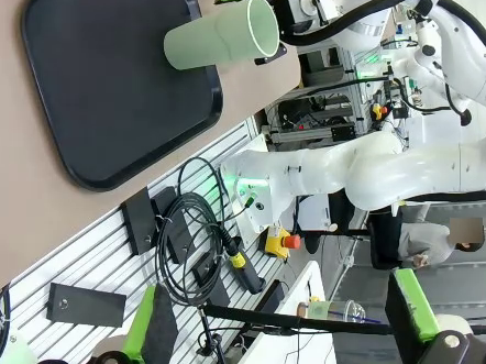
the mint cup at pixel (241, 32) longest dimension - 6.7 inches
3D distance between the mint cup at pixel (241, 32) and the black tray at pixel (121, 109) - 7.4 inches
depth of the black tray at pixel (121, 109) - 19.9 inches
